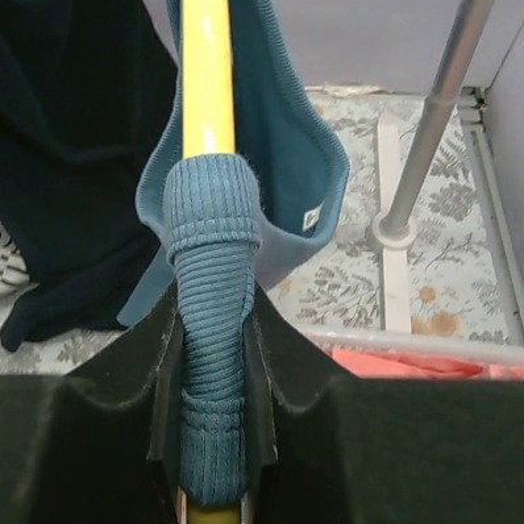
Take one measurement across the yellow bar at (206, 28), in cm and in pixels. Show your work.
Actual size ≈ 1.2 cm
Edge pixels: (182, 29), (230, 28)
Size in pixels = sqrt((230 - 182)^2 + (29 - 28)^2) = 48 px
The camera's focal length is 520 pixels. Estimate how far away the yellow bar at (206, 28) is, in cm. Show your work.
Distance from the camera = focal length * actual size / size in pixels = 520 * 1.2 / 48 = 13.0 cm
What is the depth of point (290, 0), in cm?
69.3
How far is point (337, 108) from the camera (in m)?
0.771
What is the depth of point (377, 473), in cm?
3.0
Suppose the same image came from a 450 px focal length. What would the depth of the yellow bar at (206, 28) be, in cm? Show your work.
Distance from the camera = focal length * actual size / size in pixels = 450 * 1.2 / 48 = 11.2 cm
